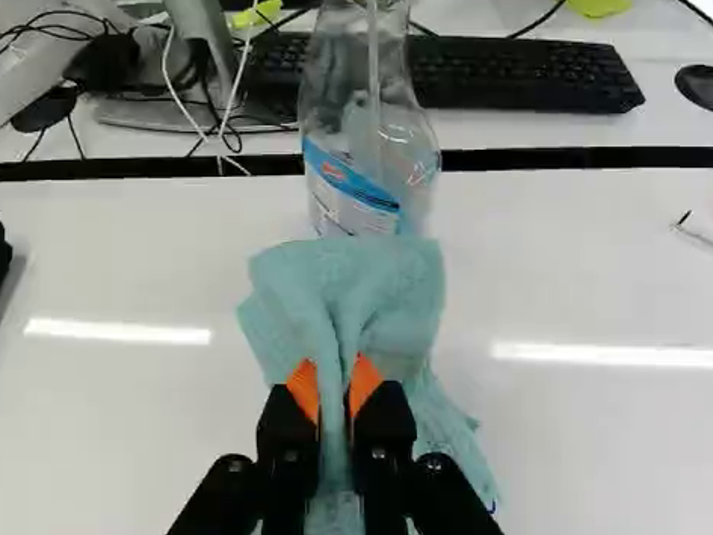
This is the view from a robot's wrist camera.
A string stretched from the spot at (175, 476) to the green towel at pixel (340, 289) would measure 8.3 inches.
The distance of the spot at (385, 351) from the spot at (98, 50) is about 21.2 inches.
The depth of the spot at (98, 50) minus the depth of the spot at (253, 401) comes out to 7.1 inches.
The photo places the green towel at pixel (340, 289) at a depth of 6.1 inches.
